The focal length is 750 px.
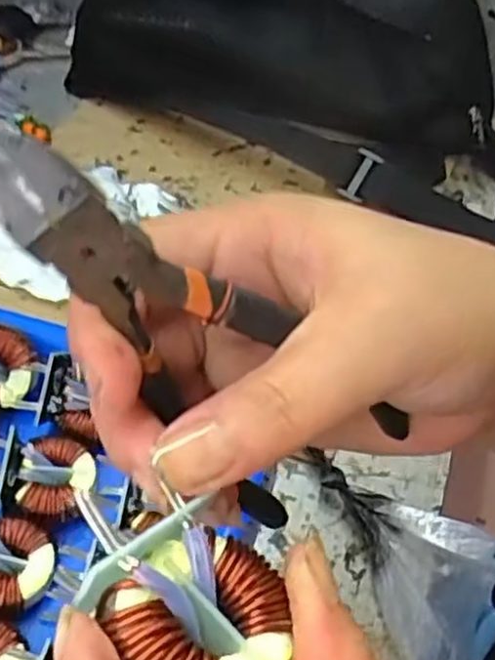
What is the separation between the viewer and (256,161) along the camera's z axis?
1.666ft

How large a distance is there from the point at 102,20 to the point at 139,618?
0.458 meters

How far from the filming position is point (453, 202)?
48.0 centimetres

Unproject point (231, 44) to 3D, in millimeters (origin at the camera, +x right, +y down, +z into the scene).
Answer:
(-9, -174, 493)

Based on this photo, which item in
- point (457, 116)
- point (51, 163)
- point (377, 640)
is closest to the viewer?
point (51, 163)

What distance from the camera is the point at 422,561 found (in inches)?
13.26

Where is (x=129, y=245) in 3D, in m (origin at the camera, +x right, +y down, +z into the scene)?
(-0.023, -0.016, 0.153)

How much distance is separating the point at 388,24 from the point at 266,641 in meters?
0.404

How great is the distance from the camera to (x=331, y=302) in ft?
0.569

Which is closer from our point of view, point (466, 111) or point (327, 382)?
point (327, 382)

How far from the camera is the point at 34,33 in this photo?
585 mm

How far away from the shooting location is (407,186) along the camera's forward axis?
0.475 m

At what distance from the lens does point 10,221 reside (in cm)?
14.7

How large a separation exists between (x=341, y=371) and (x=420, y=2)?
1.227 feet

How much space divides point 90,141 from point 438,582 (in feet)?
1.174

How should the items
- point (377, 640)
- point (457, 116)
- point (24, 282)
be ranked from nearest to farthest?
point (377, 640), point (24, 282), point (457, 116)

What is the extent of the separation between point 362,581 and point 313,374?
20.6 cm

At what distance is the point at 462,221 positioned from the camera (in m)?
0.475

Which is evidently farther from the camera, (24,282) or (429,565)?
(24,282)

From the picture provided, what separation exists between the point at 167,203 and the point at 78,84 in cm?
13.2

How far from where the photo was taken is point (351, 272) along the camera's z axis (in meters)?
0.178

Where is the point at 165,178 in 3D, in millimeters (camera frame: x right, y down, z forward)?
(-51, -94, 497)

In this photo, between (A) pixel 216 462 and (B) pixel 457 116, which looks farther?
(B) pixel 457 116
